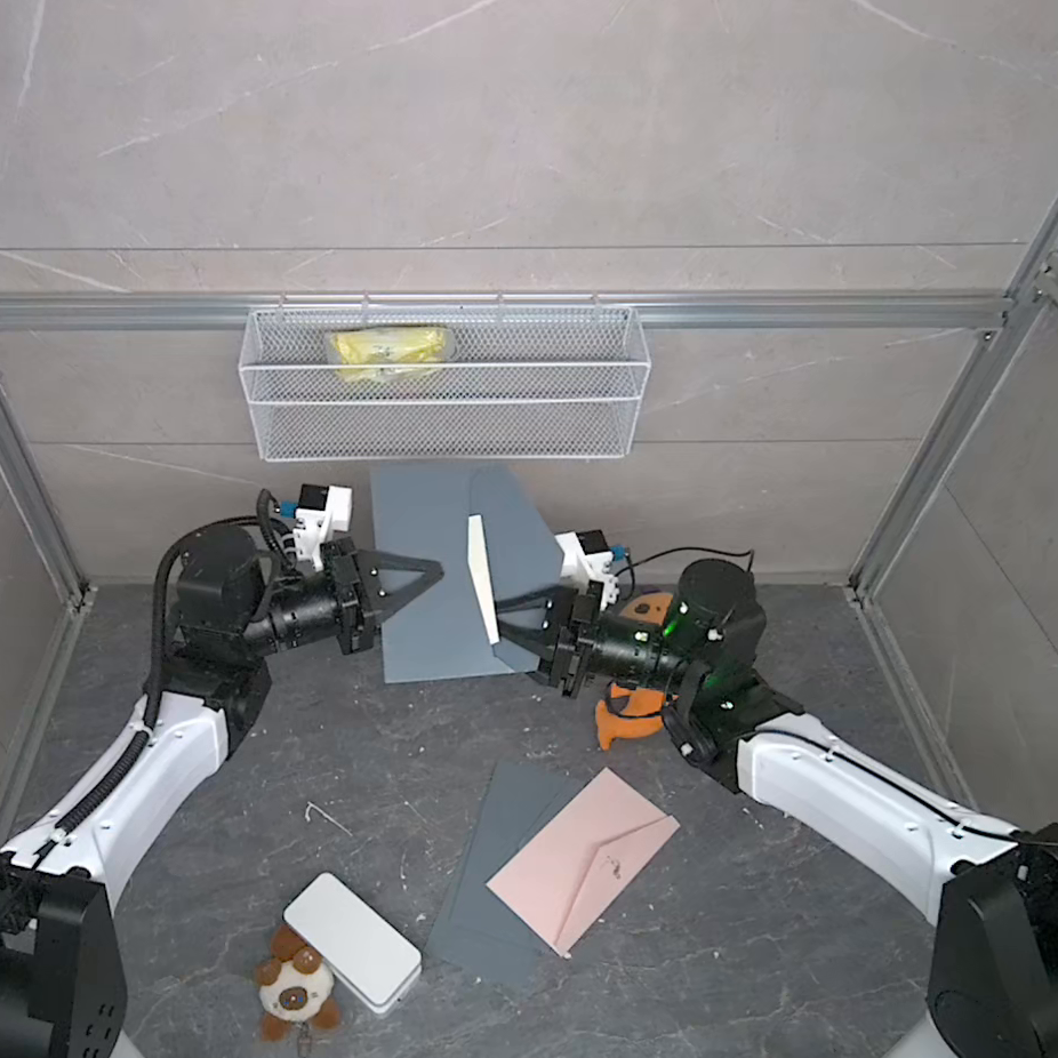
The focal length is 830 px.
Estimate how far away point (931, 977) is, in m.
0.494
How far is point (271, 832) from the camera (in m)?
0.976
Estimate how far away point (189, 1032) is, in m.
0.838
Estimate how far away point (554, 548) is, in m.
0.752
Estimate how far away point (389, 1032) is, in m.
0.836
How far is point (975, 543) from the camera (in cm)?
104.5
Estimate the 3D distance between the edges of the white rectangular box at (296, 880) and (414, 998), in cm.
16.9
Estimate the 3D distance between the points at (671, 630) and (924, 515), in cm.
71.4
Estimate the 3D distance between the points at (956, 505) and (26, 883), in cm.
115.4
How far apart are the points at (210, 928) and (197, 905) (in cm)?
3.3
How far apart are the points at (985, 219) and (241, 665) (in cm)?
89.7
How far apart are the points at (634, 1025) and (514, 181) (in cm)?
86.0
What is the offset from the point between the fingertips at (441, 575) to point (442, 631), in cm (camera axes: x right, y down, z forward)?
0.1, 5.0, -2.6
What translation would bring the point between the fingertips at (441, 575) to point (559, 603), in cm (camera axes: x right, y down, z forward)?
9.8, 2.8, -3.8
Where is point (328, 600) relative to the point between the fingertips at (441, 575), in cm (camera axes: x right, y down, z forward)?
-9.4, 2.5, -4.9
